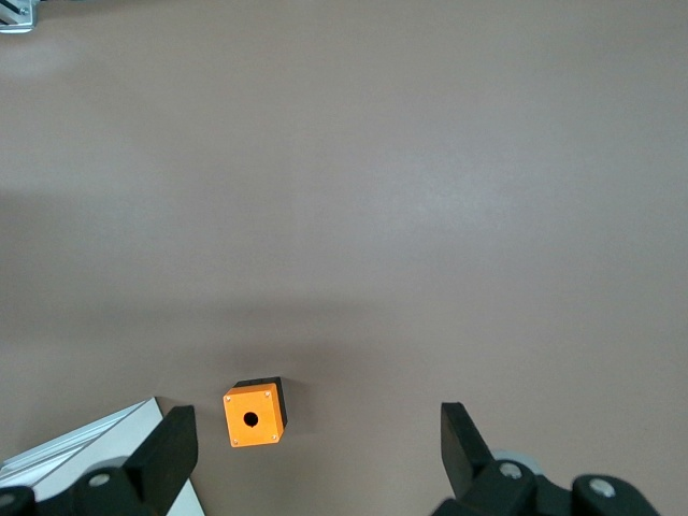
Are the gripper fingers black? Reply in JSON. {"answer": "yes"}
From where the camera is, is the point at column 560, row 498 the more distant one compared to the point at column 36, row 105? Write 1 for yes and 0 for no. 0
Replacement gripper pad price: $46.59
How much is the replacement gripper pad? $46.59
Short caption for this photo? Orange and black cube near a robot gripper
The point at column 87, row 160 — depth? The point at column 87, row 160 sits about 26.0 in away.
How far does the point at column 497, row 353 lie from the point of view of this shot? Estimated at 24.7 in.
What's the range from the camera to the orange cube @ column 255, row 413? 23.5 in from the camera.
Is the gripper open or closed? It's open
